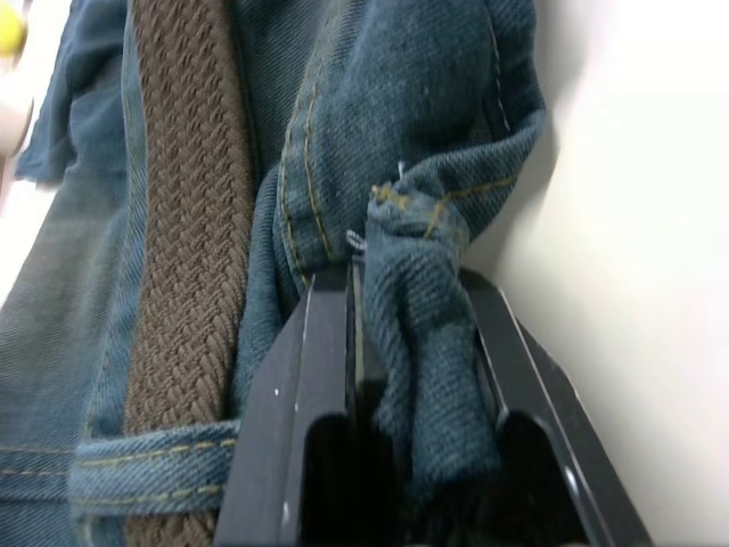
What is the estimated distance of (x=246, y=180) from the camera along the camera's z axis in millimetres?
109

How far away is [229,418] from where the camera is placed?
0.08m

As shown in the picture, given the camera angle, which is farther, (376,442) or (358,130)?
(358,130)

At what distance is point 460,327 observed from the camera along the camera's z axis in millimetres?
63

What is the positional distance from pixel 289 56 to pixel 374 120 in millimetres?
54

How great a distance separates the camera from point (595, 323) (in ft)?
0.28

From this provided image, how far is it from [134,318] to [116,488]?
43 mm

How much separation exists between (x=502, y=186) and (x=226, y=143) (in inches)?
2.76

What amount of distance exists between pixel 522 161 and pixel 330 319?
0.157 ft

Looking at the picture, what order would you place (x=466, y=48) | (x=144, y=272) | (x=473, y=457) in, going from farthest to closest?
1. (x=144, y=272)
2. (x=466, y=48)
3. (x=473, y=457)

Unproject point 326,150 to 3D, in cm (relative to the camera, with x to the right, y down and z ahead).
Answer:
(-0.7, -2.4, 8.7)

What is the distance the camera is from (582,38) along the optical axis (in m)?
0.10

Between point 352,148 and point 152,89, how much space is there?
73 mm

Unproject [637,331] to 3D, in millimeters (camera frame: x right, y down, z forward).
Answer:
(49, 10, 80)

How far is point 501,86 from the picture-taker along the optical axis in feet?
0.29

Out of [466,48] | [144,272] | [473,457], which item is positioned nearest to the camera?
[473,457]

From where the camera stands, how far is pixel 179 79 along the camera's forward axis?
120mm

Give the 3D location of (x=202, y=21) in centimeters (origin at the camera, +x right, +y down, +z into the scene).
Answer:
(-4.5, -7.0, 12.3)

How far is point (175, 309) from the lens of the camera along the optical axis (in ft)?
0.32

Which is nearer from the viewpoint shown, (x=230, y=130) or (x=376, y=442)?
(x=376, y=442)

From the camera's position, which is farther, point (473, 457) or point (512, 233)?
point (512, 233)

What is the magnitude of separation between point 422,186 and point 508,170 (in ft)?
0.06

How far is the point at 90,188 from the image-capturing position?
19.5 cm
